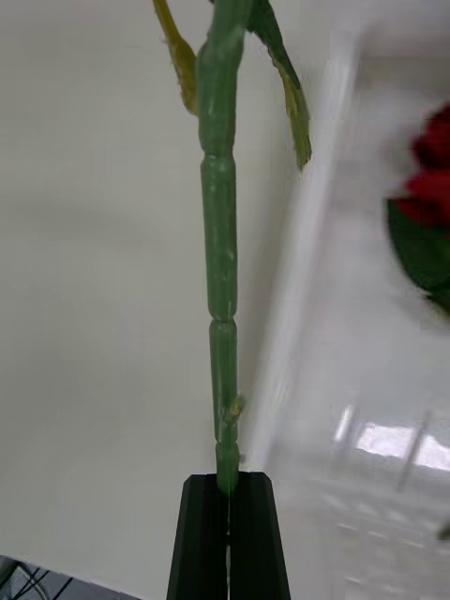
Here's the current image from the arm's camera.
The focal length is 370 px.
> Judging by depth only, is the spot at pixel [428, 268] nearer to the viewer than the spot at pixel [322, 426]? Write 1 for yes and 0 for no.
1
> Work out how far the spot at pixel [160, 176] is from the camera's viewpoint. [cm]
25.0 centimeters
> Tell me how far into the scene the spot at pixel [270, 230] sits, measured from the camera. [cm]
24.7 centimeters
